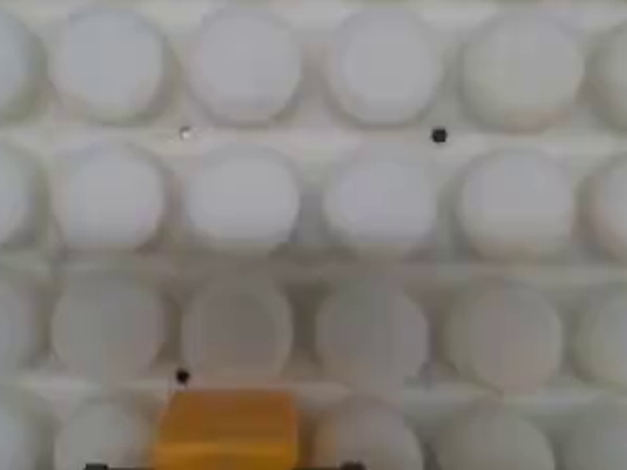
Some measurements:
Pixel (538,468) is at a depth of 0.193 m.
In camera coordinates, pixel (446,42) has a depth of 0.190 m.
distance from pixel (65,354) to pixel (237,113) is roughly 0.071 m
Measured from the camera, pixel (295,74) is 0.185 m away.
